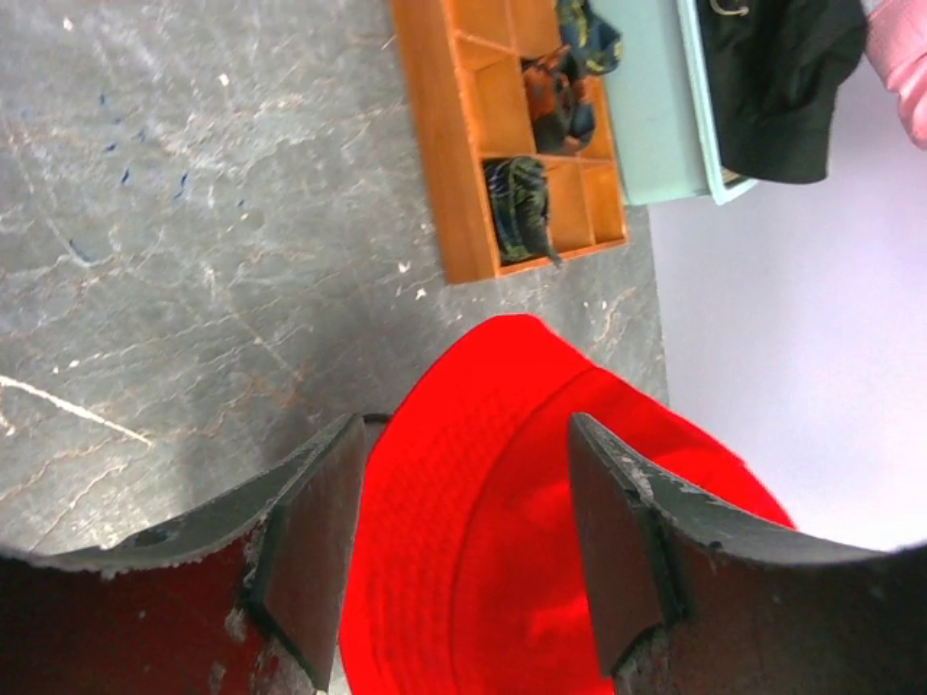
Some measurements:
> How far forward of the tool tip is the wooden compartment tray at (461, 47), along the tool axis (mm)? A rough figure will do.
Around 353 millimetres.
> my fingertips and the red fabric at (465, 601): how far apart (mm)? A rough figure will do.
Around 124 millimetres.
> How far left or right should I steer the arm to line up with the wooden compartment tray (mm)? A rough figure will do.
Left: 3 millimetres.
